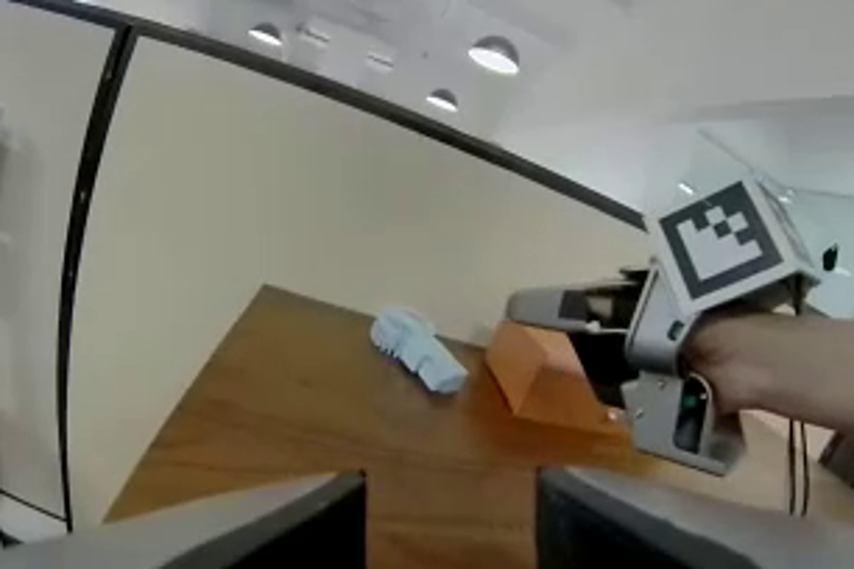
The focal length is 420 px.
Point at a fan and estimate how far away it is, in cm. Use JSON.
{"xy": [417, 350], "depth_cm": 45.5}
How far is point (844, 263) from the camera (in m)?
3.27
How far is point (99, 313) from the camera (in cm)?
47.9
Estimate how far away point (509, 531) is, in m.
0.27
